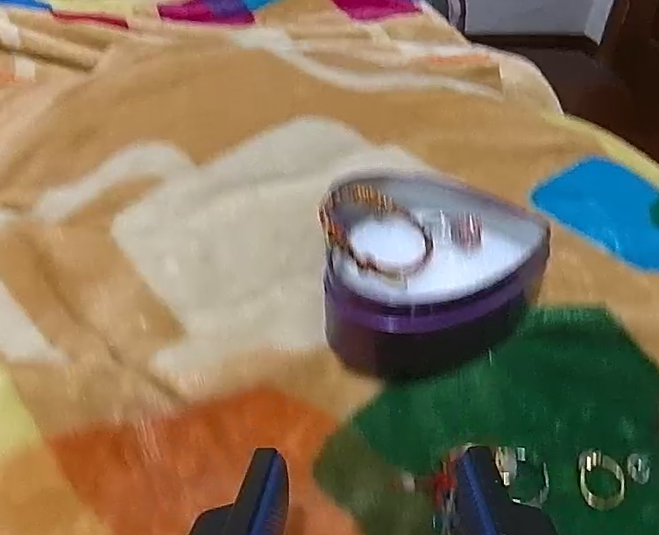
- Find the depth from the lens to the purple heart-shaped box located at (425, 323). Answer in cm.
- It's about 18.7 cm away.
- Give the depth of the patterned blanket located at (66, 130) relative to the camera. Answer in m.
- 0.302 m from the camera.
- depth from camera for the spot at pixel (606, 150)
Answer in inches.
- It's 13.4 in away.
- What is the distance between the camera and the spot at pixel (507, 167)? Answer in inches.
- That's 12.2 in.
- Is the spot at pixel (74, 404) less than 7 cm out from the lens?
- nope
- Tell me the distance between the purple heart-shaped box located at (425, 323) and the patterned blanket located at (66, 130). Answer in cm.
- It's about 25.3 cm.
